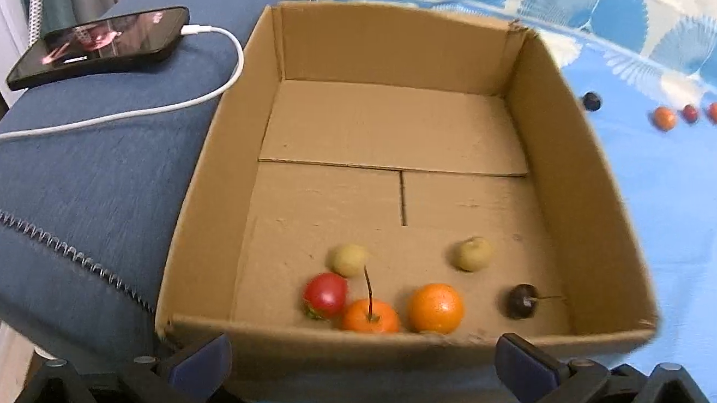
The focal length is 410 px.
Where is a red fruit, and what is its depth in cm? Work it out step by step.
Position in the image: (323, 296)
Edges: (325, 273), (325, 318)
Size in pixels = 318 - 273 = 45 px
True size ≈ 3.2 cm
Distance = focal length × true size / size in pixels = 410 × 3.2 / 45 = 29.2 cm
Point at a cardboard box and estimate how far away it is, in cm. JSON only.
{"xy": [402, 133], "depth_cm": 40.5}
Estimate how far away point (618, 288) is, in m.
0.234
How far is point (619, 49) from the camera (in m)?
0.600
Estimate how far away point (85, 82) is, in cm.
22.9
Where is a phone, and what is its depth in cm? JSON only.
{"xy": [124, 42], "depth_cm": 24.0}
